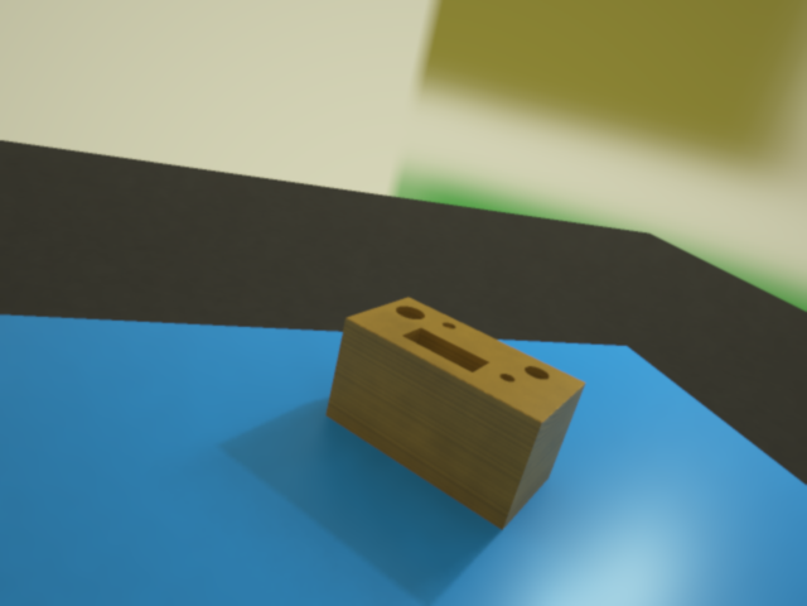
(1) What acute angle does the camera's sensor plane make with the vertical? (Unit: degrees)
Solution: 22
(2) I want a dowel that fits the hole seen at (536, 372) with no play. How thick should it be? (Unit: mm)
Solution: 15
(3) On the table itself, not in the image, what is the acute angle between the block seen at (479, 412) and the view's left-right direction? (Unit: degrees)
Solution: 36
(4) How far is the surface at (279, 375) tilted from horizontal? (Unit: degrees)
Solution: 0
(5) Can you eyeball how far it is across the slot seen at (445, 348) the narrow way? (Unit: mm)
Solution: 21
